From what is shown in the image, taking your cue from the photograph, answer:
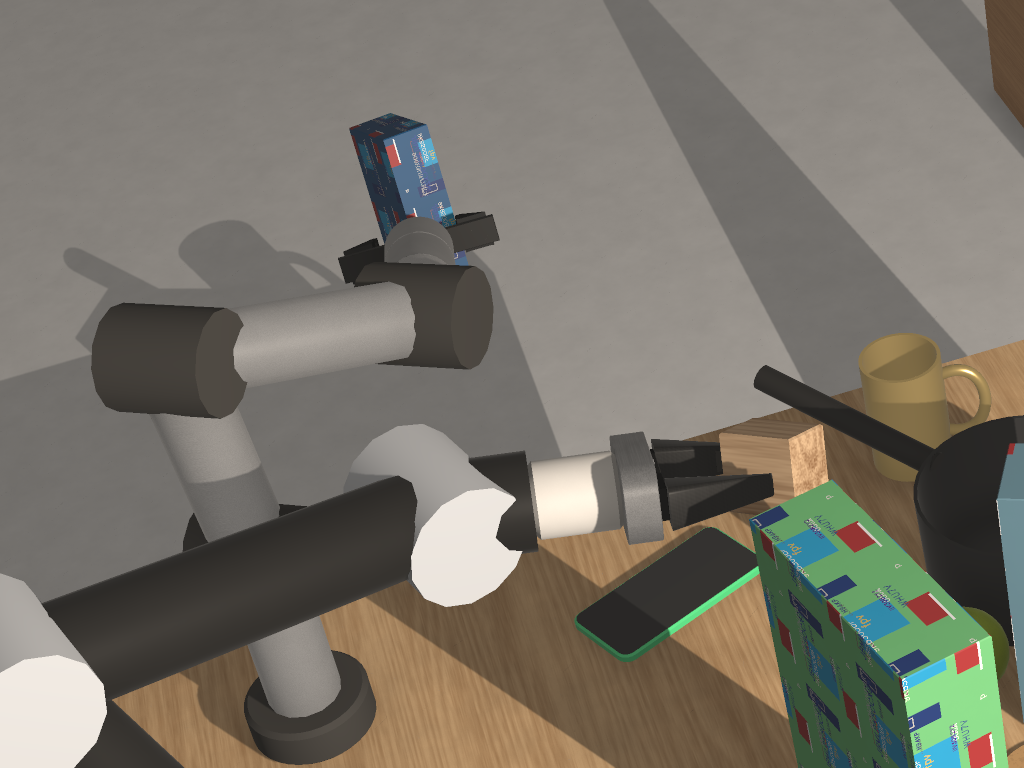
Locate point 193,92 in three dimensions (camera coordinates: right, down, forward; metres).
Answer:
(-0.558, -0.510, 4.475)

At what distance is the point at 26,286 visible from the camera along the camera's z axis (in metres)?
4.074

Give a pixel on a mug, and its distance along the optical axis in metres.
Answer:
(913, 394), 2.095 metres

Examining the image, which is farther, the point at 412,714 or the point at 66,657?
the point at 412,714

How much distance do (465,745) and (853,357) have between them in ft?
5.212

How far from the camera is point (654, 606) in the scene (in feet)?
6.825

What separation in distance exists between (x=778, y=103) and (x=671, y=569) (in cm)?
204.3

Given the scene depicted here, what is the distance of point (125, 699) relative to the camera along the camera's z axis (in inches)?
84.11

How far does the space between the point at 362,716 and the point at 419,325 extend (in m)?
0.332

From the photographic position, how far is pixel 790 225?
3.766 metres

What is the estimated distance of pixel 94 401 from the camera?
12.389 feet

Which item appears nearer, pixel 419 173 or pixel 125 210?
pixel 419 173

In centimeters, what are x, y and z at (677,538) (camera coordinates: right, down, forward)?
(14.0, 13.0, 215.4)

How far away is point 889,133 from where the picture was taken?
3.909 metres

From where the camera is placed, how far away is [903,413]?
2107 mm

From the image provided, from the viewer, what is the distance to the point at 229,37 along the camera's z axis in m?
4.612

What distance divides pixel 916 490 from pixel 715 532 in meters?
0.209

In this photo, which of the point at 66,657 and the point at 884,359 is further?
the point at 884,359
